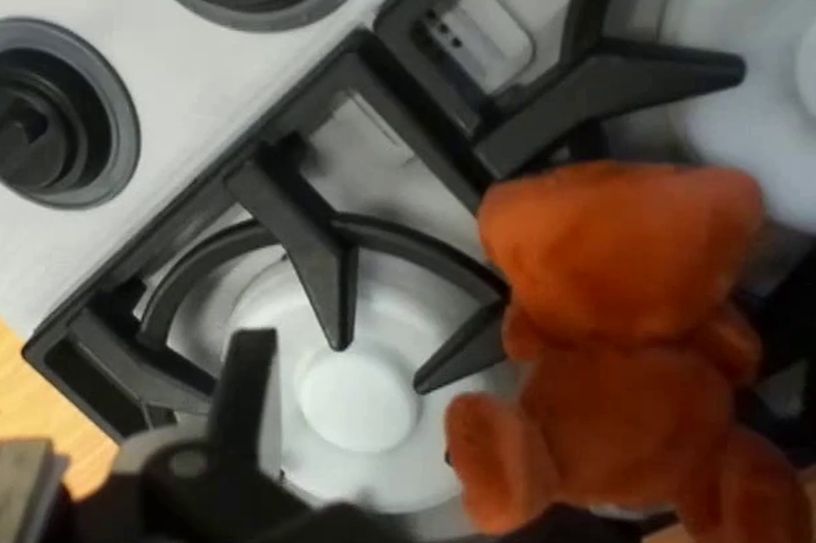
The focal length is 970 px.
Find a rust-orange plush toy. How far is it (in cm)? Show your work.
Position in the image: (615, 237)
Edge pixels: (626, 508), (647, 164)
Span in the image = sqrt((647 - 626)^2 + (508 - 164)^2) = 345 px
Actual span ≈ 5.9 cm
Depth = focal length * actual span / span in the image = 970 * 5.9 / 345 = 16.6 cm
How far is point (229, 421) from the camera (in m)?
0.125
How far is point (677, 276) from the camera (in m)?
0.164
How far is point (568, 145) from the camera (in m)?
0.188
